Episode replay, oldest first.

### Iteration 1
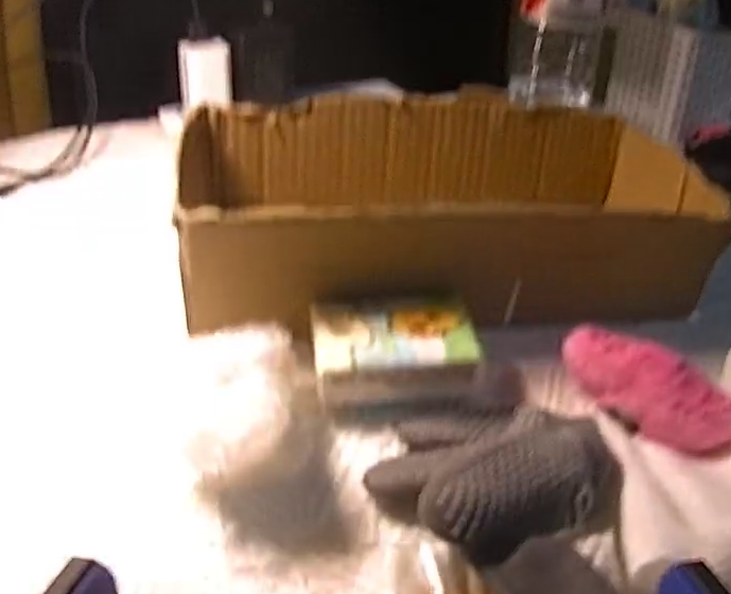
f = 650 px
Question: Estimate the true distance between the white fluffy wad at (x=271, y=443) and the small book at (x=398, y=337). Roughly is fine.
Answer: 74 mm

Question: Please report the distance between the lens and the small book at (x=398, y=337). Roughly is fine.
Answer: 251 mm

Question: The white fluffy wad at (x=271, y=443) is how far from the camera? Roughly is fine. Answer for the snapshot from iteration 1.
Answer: 199 mm


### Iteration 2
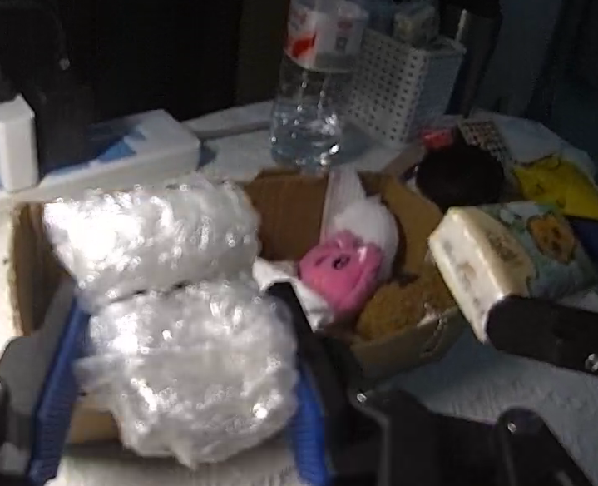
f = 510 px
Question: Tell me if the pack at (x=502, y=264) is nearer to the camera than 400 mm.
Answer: yep

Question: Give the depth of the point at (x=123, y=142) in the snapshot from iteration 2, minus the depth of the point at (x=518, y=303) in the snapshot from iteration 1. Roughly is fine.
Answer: 106 mm

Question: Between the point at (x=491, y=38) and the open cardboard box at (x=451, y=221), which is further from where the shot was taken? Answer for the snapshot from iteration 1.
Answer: the point at (x=491, y=38)

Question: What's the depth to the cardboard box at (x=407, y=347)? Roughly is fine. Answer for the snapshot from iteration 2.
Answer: 273 mm

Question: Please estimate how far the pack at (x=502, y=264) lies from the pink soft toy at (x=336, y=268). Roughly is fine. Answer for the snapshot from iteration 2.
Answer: 142 mm

